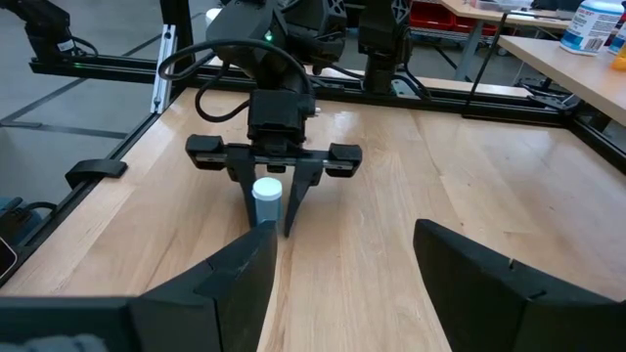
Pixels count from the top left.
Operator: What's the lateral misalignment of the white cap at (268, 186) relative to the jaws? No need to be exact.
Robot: Close to 5 cm left.
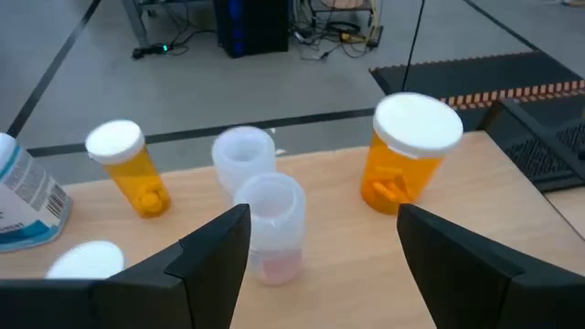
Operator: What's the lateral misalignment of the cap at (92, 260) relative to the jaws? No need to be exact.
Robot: Close to 8 cm left.
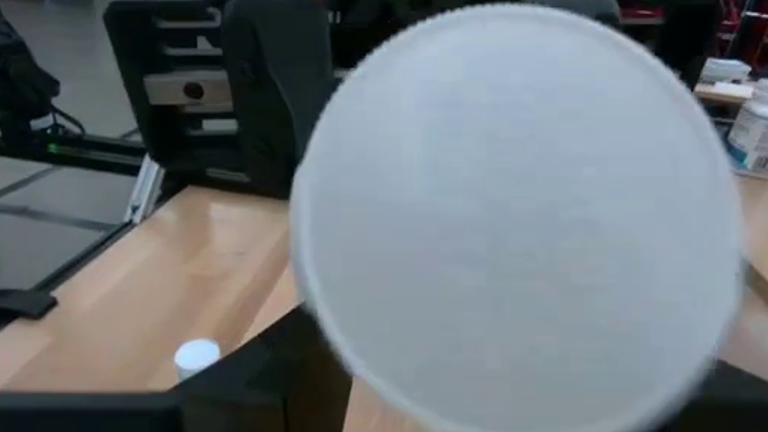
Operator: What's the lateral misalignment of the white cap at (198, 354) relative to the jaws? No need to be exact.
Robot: Close to 13 cm left.
